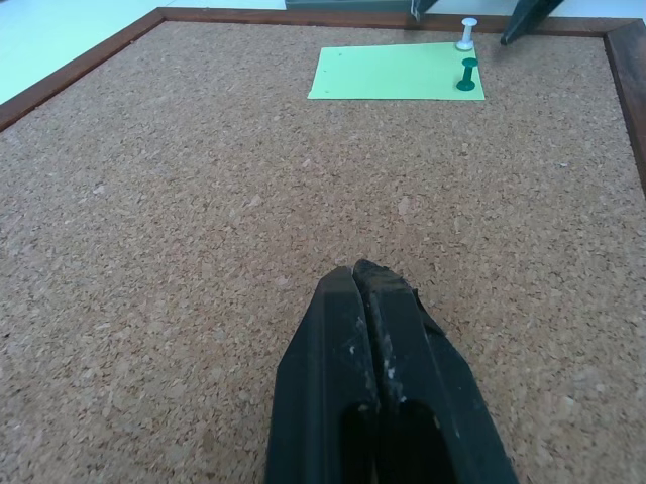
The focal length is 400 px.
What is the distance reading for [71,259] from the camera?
12.3 cm

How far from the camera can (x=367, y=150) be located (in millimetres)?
148

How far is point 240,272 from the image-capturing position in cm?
11.5

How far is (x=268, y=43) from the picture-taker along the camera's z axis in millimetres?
222

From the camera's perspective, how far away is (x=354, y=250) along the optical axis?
0.12 m

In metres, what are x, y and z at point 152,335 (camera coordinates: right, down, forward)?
(-0.044, 0.024, 0.103)

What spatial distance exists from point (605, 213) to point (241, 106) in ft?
0.47

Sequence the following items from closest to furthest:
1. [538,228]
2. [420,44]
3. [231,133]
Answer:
[538,228], [231,133], [420,44]

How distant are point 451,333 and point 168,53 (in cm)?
22.0

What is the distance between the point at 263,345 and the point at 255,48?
0.18 metres

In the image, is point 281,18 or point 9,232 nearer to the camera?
point 9,232

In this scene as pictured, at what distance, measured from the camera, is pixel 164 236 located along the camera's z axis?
12.7 cm

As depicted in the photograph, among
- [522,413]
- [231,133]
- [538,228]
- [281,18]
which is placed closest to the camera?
[522,413]

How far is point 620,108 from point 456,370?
150 millimetres

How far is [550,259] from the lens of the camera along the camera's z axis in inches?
4.28

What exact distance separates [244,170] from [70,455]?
99mm

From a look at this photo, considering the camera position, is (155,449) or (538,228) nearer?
(155,449)

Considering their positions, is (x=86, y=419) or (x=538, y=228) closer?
(x=86, y=419)

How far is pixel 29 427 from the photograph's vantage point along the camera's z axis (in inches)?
3.56

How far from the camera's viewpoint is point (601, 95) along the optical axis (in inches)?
6.35

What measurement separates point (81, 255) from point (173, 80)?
117 mm

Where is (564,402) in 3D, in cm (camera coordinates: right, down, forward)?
(5.2, 3.4, 8.4)

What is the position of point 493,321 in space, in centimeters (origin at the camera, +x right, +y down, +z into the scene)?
(4.2, 1.9, 9.8)
